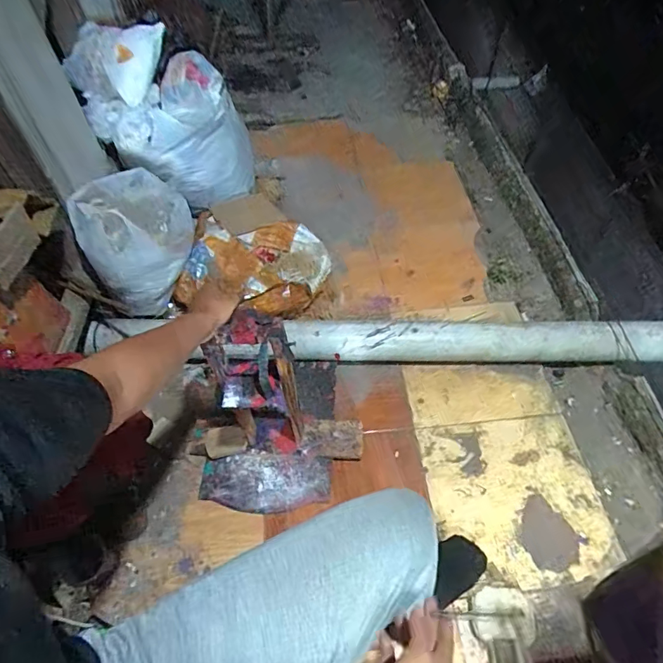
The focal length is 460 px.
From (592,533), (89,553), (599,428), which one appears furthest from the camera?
(599,428)

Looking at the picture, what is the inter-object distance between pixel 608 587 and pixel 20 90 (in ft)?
4.697

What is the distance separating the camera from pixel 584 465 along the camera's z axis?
1134 millimetres

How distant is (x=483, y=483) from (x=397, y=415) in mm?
267

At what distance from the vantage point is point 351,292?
5.102 ft

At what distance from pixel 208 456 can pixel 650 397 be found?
1154 mm

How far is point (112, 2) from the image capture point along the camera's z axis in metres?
1.706

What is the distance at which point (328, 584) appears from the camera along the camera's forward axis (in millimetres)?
512

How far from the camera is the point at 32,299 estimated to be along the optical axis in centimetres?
100.4

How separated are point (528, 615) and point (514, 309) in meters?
0.826

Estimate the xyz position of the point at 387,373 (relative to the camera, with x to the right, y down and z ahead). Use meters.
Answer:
(0.158, 0.117, 1.301)

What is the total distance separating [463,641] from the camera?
948mm

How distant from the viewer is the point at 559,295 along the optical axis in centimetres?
143.6

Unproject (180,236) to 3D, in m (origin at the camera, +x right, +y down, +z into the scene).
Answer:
(-0.379, -0.240, 1.166)

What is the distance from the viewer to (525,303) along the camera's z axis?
4.690ft

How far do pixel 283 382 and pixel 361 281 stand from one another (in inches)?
29.64

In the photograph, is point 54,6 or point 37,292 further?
point 54,6

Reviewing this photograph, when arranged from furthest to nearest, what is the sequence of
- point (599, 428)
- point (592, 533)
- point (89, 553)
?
point (599, 428) > point (592, 533) > point (89, 553)

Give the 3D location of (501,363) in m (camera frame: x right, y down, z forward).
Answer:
(0.479, 0.091, 1.310)

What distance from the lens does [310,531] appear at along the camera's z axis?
557mm

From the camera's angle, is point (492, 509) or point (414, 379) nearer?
point (492, 509)

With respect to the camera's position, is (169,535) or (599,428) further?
(599,428)

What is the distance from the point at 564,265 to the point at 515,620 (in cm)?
102.3
